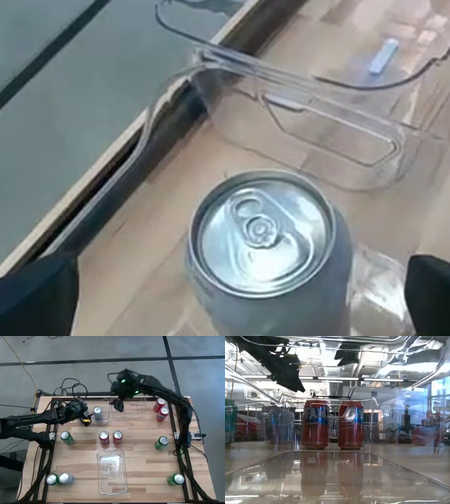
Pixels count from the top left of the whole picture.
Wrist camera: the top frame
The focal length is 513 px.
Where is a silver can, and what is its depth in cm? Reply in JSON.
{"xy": [267, 273], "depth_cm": 18.3}
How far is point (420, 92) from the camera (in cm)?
36.8
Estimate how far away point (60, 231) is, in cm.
35.8
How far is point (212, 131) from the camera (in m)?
0.392
